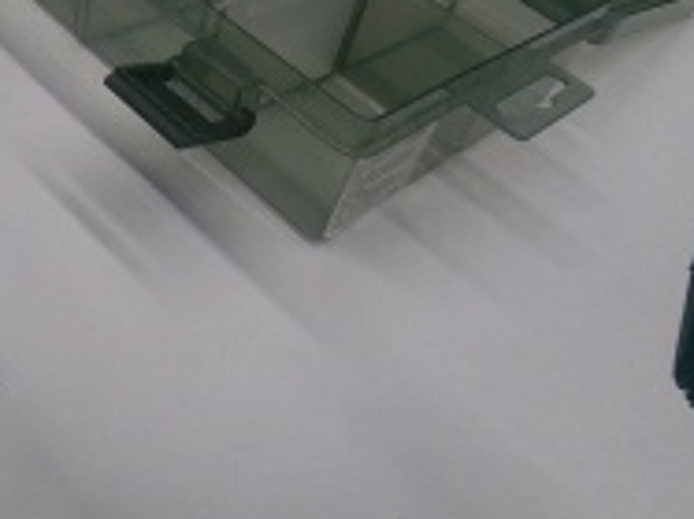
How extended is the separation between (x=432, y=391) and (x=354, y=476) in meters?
0.030

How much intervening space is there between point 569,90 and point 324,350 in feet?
0.328

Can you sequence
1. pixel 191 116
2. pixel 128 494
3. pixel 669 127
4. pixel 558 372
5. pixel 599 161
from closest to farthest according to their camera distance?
pixel 128 494, pixel 191 116, pixel 558 372, pixel 599 161, pixel 669 127

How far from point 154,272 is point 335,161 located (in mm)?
48

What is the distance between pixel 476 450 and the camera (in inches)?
7.05

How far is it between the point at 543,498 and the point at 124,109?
0.140 meters

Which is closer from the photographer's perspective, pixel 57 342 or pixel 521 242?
pixel 57 342

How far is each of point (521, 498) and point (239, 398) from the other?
0.200 ft

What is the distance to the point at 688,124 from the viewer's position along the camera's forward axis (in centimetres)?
30.7

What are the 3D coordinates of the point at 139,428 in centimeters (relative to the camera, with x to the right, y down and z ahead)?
(-4.0, 3.2, 15.5)

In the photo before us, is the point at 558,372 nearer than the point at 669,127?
Yes

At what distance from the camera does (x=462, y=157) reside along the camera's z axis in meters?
0.248

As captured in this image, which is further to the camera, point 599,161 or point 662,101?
point 662,101

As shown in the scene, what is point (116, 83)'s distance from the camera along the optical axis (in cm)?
17.4

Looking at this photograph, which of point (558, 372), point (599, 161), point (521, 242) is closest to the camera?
point (558, 372)

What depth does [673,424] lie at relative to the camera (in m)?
0.204

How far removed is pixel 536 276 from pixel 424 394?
0.057 metres

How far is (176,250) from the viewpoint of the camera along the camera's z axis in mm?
187

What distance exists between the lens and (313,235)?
20.2 centimetres

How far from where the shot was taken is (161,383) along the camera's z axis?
16.3 cm

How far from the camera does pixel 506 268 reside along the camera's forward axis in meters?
0.221

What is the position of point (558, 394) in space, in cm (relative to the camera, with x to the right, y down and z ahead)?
(4.8, 3.1, 19.7)

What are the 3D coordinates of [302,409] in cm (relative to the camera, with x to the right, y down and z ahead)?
(-1.0, 3.1, 17.0)
